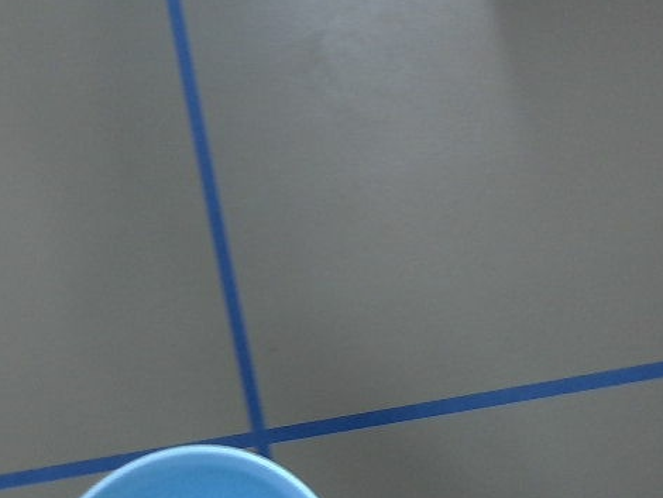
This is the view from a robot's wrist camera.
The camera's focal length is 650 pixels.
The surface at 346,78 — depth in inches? 16.9 inches
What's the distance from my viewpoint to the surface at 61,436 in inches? 16.9 inches
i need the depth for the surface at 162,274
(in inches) 16.9 inches
